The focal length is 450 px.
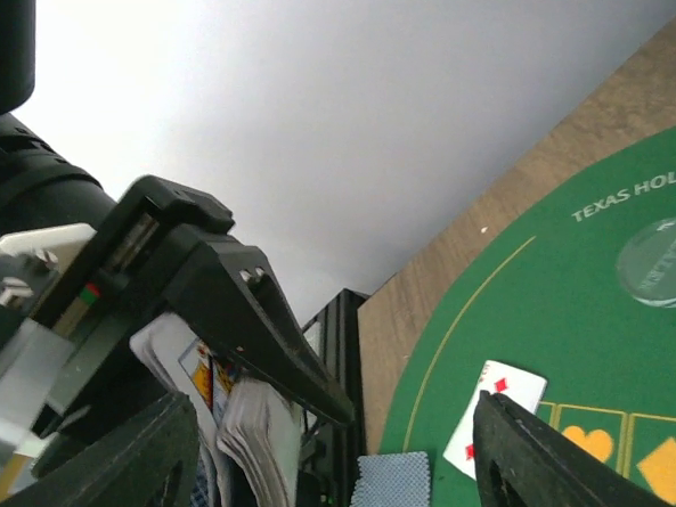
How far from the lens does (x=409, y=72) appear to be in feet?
1.609

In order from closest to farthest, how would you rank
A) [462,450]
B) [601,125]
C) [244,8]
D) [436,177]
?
[462,450]
[601,125]
[244,8]
[436,177]

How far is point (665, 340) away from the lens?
26.4 cm

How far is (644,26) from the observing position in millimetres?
462

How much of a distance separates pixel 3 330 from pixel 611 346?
32.1 cm

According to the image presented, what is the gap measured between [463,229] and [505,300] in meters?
0.127

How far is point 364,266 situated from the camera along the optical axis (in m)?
0.656

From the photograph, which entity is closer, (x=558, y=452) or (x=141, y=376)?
(x=558, y=452)

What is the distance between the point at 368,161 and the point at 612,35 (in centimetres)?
28.6

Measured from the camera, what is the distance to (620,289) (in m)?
0.303

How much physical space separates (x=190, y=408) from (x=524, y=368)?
30.0 centimetres

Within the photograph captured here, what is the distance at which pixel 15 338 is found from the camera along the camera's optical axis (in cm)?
8.2

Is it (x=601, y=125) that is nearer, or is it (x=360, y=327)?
(x=601, y=125)

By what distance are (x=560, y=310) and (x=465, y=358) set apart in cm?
9.2

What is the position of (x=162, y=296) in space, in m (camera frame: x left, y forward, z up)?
(0.053, 0.132, -0.013)

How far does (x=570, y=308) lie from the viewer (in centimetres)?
32.9

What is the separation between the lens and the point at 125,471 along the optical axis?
0.066 metres

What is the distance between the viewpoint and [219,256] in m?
0.132

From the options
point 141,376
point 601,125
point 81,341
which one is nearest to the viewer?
point 81,341

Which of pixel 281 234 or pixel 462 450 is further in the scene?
pixel 281 234

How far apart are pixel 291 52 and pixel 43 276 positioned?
442 millimetres

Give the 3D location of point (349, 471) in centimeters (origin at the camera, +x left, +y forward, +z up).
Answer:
(-1.1, 44.0, -21.8)

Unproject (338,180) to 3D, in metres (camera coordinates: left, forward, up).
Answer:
(0.000, 0.572, 0.093)
